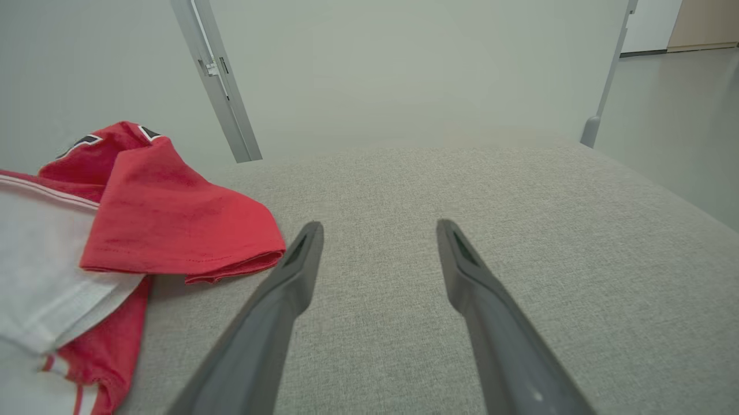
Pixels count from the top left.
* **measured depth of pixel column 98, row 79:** 0.633 m
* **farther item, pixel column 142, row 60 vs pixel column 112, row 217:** pixel column 142, row 60
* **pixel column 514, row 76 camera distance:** 0.727 m
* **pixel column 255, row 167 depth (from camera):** 0.435 m
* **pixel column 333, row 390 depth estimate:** 0.168 m
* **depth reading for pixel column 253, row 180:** 0.388 m
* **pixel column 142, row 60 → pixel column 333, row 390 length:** 0.800 m
